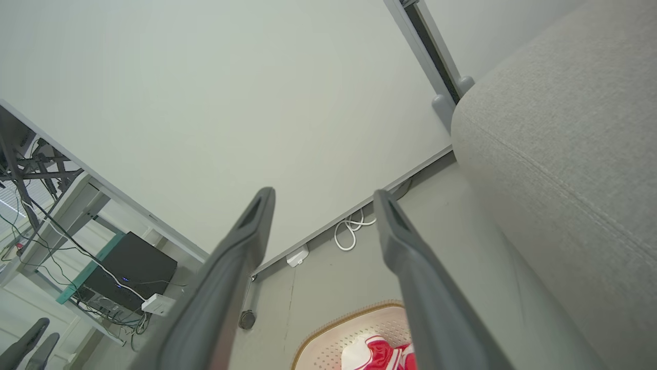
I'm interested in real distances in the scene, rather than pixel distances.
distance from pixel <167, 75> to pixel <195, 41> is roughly 12.1 cm
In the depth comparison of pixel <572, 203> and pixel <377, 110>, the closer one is pixel <572, 203>.
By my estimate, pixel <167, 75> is 63.8 cm from the camera.
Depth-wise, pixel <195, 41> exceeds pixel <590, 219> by 41.1 cm.
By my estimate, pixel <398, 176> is 81.5 cm from the camera.
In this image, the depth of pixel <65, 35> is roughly 57.8 cm.
